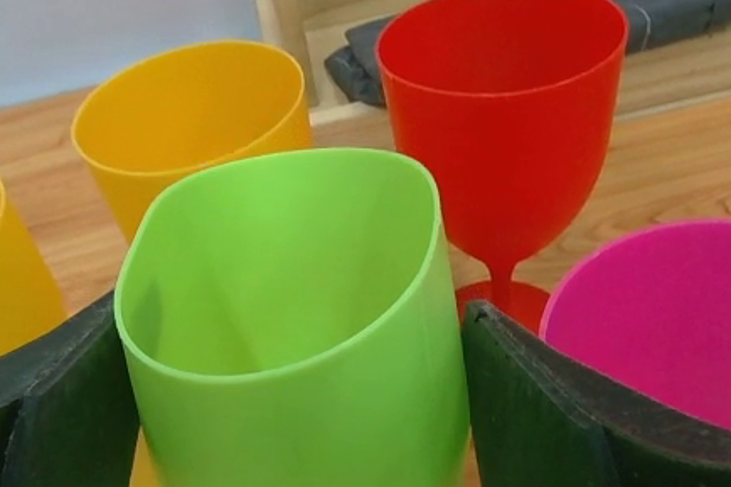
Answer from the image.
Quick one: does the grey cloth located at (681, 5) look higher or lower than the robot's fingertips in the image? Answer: Higher
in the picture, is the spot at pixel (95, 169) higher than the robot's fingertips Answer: Yes
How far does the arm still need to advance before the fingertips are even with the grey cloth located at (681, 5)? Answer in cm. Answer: 27 centimeters
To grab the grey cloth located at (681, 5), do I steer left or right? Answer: Right
